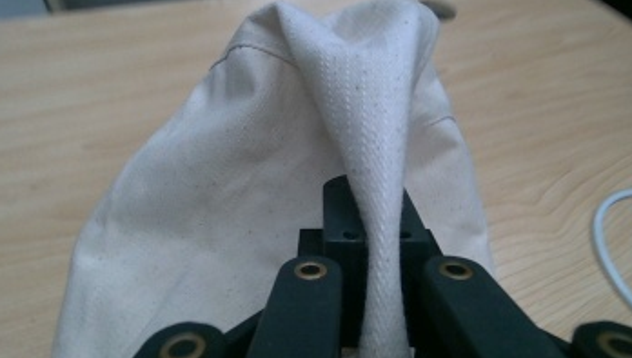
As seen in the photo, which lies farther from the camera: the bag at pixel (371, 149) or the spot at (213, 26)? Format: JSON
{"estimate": "spot at (213, 26)"}
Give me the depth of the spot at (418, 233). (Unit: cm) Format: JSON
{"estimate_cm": 8.5}
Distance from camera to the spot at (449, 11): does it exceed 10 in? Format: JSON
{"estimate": true}
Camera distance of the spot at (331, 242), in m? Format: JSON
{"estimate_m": 0.082}
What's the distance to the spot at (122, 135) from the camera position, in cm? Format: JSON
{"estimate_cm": 28.6}
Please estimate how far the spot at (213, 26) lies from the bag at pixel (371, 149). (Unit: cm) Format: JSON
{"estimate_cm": 34.2}
